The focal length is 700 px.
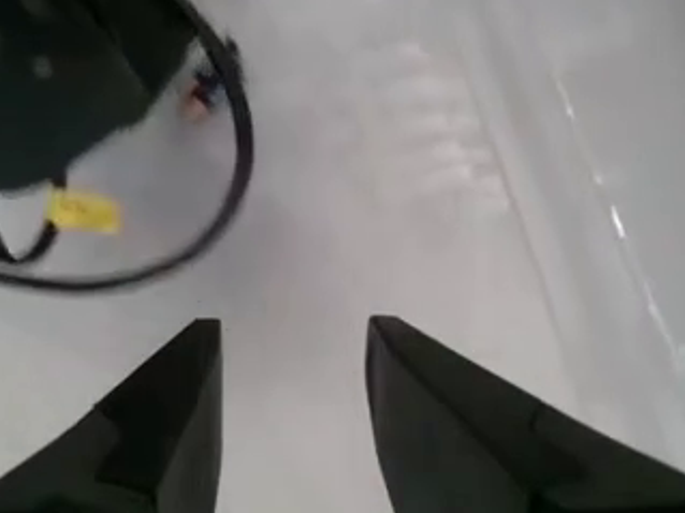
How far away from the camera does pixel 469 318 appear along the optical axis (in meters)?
0.306

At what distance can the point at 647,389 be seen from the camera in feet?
0.924

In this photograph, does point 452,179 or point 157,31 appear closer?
point 157,31

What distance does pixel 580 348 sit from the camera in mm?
292

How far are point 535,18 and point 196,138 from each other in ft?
0.596

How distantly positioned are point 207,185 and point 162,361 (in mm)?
285

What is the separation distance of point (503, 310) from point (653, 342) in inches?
2.17

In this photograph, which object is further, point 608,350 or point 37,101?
point 608,350

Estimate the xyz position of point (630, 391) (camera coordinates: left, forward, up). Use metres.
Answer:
(-0.106, 0.282, -0.050)

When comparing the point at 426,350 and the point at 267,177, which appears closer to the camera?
the point at 426,350

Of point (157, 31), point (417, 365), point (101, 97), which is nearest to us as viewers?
point (417, 365)

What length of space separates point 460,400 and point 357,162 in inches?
10.82

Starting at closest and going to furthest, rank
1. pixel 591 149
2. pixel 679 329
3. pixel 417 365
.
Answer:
pixel 417 365 → pixel 679 329 → pixel 591 149

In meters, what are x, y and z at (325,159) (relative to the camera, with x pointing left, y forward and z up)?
(0.010, 0.351, 0.049)

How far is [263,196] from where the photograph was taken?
13.82 inches

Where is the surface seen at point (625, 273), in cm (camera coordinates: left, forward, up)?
(-11.1, 30.0, -0.6)

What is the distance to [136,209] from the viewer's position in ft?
1.199

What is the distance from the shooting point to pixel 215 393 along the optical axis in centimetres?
9.2

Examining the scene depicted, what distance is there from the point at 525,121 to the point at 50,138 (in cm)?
22.2

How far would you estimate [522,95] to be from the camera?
13.41 inches

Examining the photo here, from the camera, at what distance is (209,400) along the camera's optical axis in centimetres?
8.5

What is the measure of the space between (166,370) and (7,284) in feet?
1.077

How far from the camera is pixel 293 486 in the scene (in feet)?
0.965
